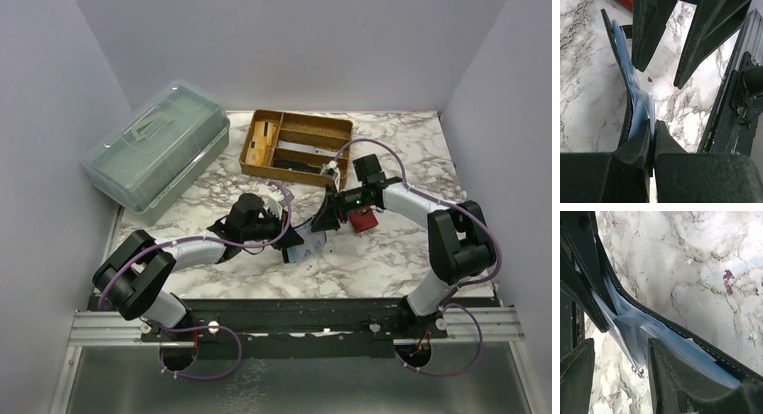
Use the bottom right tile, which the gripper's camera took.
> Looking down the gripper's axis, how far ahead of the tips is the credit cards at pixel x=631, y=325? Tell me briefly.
1.6 cm.
